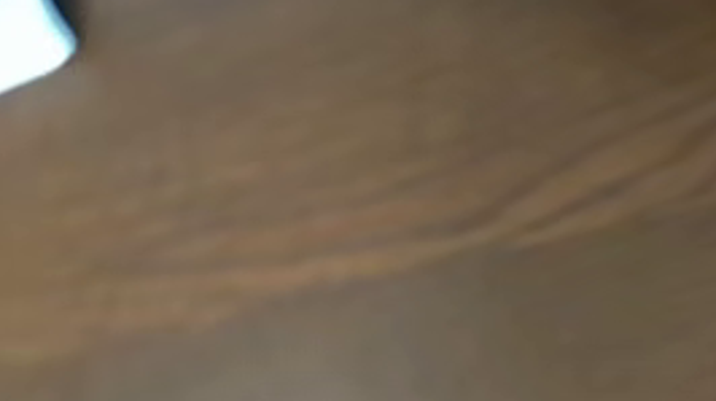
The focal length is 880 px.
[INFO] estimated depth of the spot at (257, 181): 54 cm
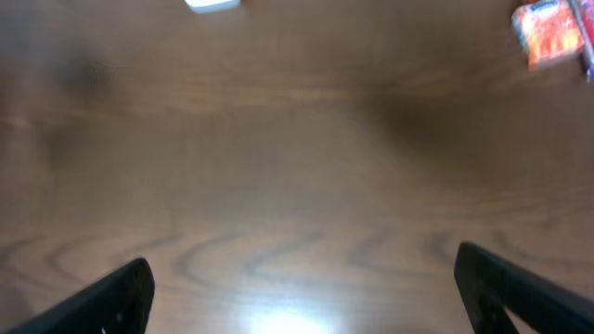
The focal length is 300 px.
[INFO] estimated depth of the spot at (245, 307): 39 cm
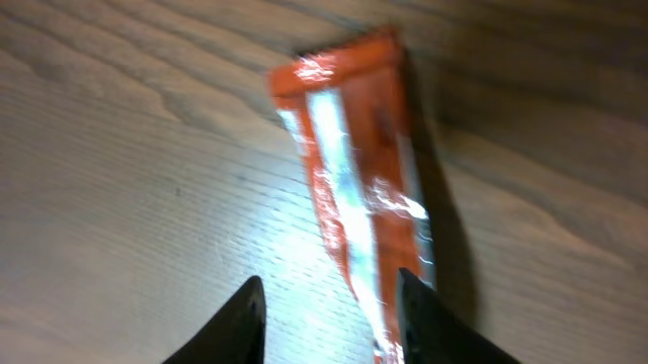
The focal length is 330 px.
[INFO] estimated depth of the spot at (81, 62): 17 cm
